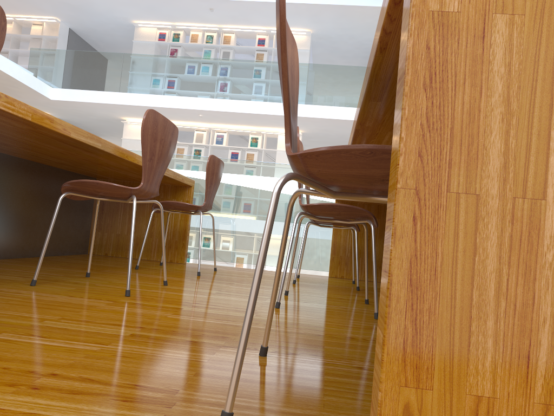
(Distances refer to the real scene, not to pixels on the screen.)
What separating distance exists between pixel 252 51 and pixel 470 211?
10059 mm

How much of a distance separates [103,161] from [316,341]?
1645 mm

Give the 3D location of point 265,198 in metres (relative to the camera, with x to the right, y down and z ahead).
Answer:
(-0.09, -0.07, 3.57)

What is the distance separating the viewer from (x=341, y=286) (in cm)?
283

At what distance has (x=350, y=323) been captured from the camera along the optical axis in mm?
1587

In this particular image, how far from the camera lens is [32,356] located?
89 cm

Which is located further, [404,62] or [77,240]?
[77,240]

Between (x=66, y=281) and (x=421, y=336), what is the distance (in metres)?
1.86

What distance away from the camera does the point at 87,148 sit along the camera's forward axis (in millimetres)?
2031

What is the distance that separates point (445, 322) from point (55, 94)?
9604 mm

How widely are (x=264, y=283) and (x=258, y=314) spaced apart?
39.8 inches

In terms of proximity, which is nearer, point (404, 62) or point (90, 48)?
point (404, 62)

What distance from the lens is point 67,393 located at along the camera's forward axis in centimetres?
72

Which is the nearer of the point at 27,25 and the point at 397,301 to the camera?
the point at 397,301

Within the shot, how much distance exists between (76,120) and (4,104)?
9829 mm

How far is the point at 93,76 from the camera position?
8.82 m

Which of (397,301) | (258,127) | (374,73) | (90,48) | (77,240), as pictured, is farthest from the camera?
(90,48)

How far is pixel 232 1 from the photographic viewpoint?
858 cm

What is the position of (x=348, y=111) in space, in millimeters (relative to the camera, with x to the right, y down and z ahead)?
(1216, -1651, 8201)

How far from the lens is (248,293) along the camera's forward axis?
2.10 metres

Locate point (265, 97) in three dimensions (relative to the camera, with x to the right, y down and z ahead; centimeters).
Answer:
(-21, -194, 847)

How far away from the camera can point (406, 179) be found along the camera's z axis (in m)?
0.37

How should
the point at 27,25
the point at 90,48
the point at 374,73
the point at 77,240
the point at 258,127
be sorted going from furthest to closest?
the point at 90,48 → the point at 27,25 → the point at 258,127 → the point at 77,240 → the point at 374,73
